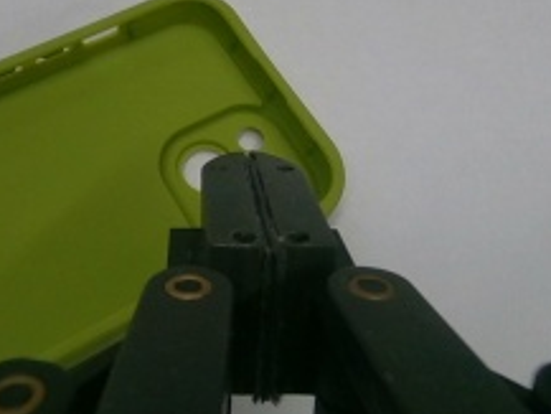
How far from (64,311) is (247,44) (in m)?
0.085

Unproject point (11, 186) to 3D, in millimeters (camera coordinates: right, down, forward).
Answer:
(-66, -5, 130)

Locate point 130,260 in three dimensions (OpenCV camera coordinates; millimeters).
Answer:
(-35, 13, 130)

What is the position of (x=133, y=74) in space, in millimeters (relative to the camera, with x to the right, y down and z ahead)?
(-40, -37, 149)

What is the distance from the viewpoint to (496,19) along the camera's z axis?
183 mm

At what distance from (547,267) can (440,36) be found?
7.4 cm

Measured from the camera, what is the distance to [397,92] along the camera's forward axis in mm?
165

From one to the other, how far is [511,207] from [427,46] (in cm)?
5.4

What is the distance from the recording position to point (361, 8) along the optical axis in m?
0.175

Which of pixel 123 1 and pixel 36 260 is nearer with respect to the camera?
pixel 36 260

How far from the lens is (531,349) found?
0.472 feet

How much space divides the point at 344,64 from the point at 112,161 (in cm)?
7.4

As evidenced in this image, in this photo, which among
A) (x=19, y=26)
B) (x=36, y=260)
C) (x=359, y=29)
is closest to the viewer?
(x=36, y=260)

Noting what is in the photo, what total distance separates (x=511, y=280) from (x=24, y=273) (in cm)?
12.0

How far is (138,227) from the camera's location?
133 millimetres

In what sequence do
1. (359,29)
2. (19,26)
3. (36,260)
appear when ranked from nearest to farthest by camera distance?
(36,260), (19,26), (359,29)

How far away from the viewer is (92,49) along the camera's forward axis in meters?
0.148

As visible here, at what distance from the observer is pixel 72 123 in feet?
0.458

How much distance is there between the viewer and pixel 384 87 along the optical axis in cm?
16.5

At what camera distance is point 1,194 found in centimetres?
12.9

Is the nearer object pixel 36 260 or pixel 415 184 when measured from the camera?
pixel 36 260

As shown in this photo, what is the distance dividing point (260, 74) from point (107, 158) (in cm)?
4.8
